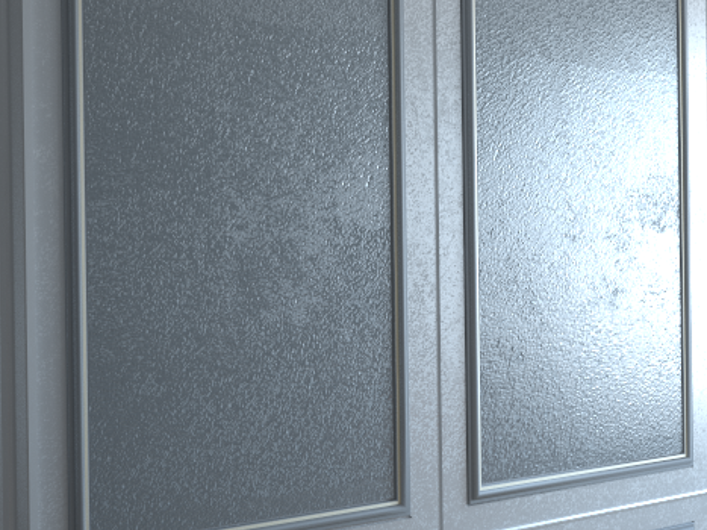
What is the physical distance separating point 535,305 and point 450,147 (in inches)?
18.5

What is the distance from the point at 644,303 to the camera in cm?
359

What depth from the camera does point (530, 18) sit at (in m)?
3.34

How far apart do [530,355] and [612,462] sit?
423 mm

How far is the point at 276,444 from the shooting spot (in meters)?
2.88

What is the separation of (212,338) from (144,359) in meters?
0.16

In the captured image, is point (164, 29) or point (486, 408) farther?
point (486, 408)

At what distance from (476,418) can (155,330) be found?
87 centimetres

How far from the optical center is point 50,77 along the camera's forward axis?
2.59 m

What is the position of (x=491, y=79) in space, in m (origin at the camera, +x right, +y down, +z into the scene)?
(0.34, -0.45, 3.26)

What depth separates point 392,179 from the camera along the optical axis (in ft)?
10.1

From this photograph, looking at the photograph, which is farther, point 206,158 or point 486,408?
point 486,408

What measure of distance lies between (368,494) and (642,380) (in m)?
0.96

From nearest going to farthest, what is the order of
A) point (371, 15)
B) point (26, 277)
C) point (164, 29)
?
point (26, 277)
point (164, 29)
point (371, 15)

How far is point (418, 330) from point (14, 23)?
1.12 meters

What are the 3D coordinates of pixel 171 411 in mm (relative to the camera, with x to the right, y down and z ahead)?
(-358, 291, 2734)

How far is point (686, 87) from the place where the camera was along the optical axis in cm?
369

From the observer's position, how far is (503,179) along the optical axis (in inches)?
129

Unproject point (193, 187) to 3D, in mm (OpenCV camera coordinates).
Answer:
(-320, -157, 2768)

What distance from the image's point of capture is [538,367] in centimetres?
335

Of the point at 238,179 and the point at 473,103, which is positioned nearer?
the point at 238,179

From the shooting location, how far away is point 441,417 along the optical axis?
3.15m

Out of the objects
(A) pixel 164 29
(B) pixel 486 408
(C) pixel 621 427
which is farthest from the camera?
(C) pixel 621 427
